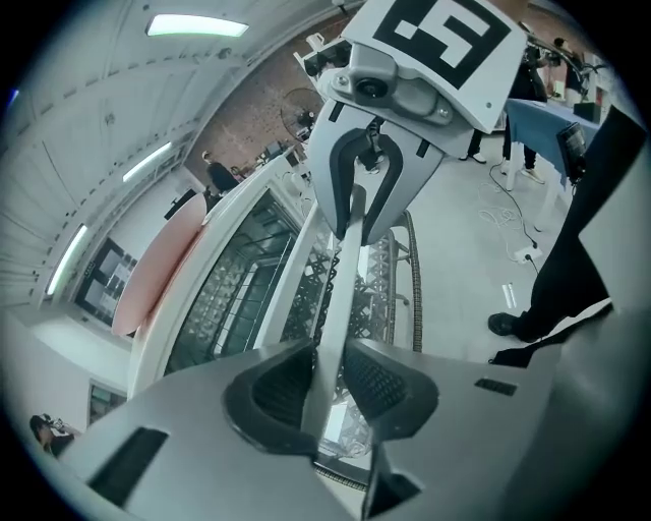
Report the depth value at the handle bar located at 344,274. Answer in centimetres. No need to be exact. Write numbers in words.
Twelve centimetres
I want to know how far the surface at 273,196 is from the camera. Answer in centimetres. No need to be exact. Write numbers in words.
Twenty-four centimetres
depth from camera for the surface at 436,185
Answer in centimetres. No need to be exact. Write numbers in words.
One hundred twenty-nine centimetres
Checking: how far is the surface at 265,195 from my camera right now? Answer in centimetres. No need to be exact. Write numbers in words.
Twenty-four centimetres
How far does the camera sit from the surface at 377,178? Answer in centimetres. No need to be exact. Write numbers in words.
One hundred eighty-three centimetres
